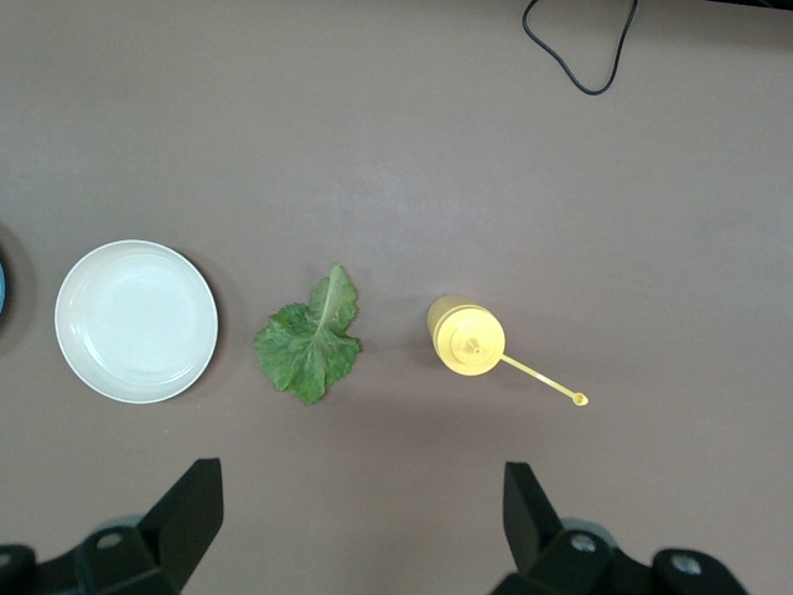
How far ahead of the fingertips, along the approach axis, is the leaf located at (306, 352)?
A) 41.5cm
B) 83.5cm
A
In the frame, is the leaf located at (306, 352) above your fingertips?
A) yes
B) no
A
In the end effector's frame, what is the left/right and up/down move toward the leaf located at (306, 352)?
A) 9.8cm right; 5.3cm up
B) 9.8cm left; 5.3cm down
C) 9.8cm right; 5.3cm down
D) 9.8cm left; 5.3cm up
B
